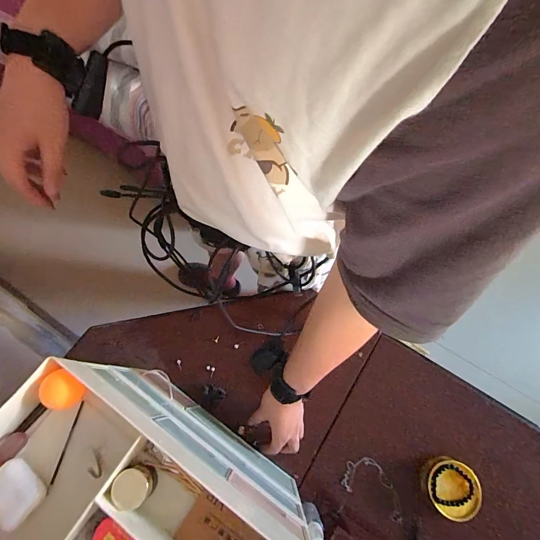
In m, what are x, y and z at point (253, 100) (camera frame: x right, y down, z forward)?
(-0.011, -0.112, 0.208)

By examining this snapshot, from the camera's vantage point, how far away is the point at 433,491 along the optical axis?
0.51m

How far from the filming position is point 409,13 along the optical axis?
116mm

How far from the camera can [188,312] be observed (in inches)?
25.58

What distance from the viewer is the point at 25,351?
109.0 cm

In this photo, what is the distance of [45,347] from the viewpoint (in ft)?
3.85

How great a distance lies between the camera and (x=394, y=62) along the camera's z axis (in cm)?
13.1

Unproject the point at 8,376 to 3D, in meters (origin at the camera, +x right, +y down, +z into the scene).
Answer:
(-0.844, 0.343, 1.018)

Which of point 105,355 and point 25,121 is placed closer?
point 25,121

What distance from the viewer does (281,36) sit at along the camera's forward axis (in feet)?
0.52

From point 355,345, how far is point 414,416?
33.5 centimetres

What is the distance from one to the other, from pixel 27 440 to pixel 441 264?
0.42 metres

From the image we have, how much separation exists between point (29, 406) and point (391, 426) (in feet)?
1.82

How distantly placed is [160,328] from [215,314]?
11.3 cm

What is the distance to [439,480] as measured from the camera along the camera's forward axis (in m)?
0.51

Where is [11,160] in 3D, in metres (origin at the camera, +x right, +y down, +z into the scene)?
(-0.270, -0.114, 0.330)

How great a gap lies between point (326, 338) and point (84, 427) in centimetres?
28.4

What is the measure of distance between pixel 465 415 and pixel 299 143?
2.029 ft

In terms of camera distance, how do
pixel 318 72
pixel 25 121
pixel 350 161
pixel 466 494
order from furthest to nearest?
pixel 466 494 → pixel 25 121 → pixel 350 161 → pixel 318 72

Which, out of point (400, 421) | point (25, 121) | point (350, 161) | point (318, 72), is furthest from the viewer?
point (400, 421)

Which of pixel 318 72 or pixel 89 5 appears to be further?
pixel 89 5

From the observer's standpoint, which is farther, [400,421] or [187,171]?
[400,421]

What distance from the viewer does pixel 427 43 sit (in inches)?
4.64
